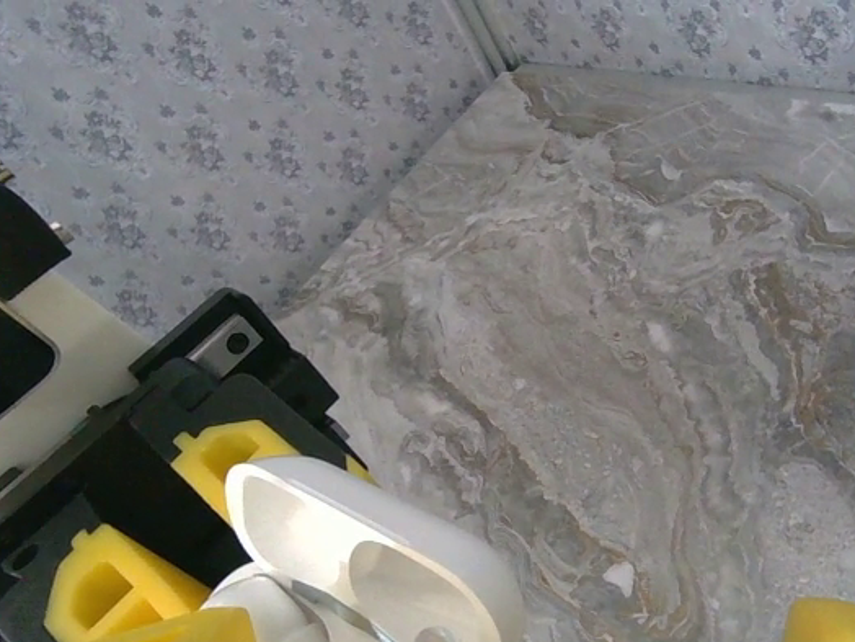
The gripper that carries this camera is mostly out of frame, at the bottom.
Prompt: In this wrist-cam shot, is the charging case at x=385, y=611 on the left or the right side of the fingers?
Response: Confirmed: left.

